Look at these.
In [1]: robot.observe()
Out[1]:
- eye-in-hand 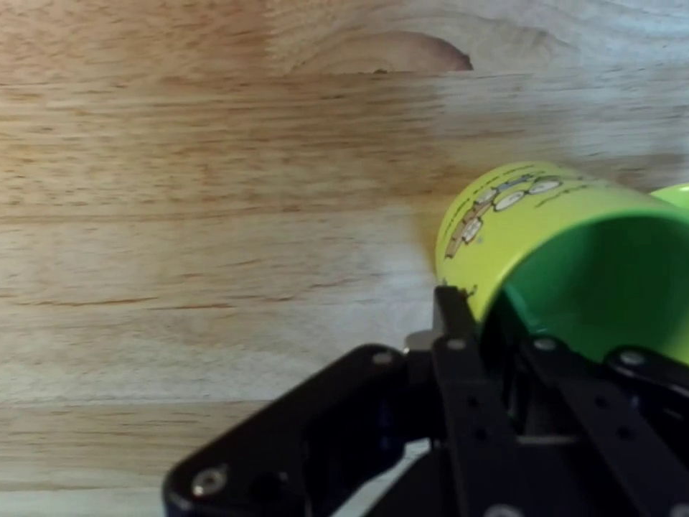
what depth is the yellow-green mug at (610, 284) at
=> Roughly 21.8 cm.
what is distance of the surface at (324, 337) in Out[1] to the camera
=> Roughly 25.5 cm.
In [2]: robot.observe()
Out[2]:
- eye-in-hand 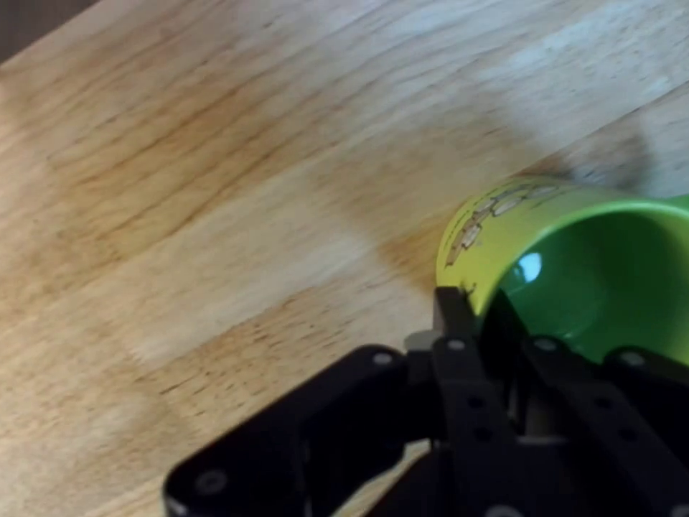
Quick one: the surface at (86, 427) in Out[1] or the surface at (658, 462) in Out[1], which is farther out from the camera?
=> The surface at (86, 427) in Out[1].
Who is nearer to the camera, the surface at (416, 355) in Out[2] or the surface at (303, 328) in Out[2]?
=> The surface at (416, 355) in Out[2].
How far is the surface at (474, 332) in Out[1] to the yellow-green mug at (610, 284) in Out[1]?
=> Roughly 11.5 cm.
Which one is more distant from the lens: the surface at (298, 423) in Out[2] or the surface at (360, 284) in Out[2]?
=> The surface at (360, 284) in Out[2].
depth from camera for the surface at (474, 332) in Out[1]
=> Roughly 13.5 cm.
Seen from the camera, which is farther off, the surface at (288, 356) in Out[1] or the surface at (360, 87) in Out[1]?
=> The surface at (288, 356) in Out[1].
